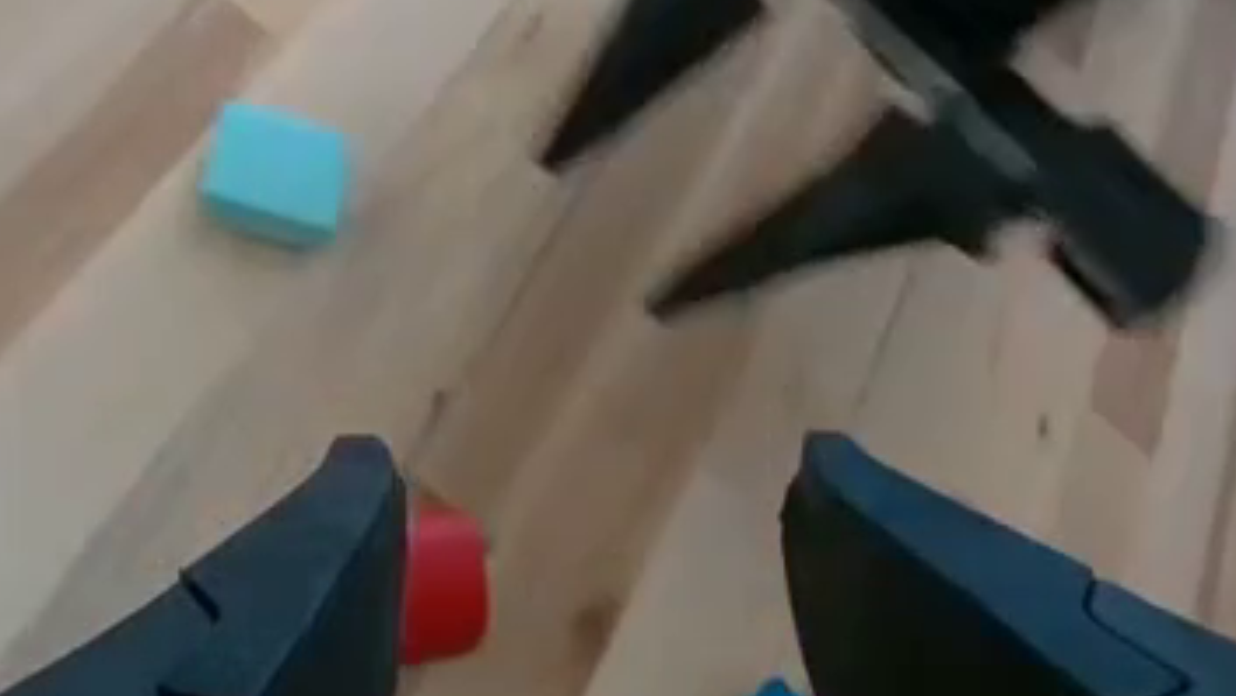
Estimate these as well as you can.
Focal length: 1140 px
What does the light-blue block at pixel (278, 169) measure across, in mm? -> 38
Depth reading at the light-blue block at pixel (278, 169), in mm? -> 303
